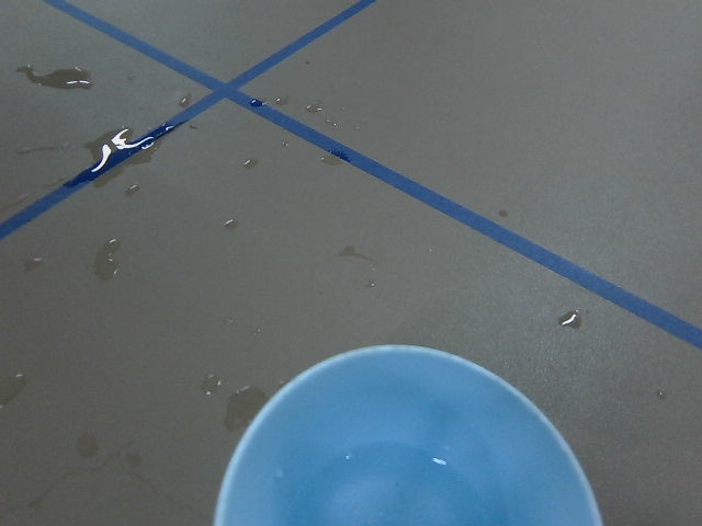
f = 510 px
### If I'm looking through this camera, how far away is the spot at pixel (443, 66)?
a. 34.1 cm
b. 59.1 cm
a.

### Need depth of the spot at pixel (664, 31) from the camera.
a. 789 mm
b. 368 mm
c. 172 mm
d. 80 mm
b.

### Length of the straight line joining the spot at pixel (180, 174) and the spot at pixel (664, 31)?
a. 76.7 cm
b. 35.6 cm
b.

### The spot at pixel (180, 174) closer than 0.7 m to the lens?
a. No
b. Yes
b.

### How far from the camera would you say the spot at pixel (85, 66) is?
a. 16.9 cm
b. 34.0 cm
b.

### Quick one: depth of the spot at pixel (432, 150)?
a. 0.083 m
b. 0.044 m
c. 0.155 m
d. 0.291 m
d.

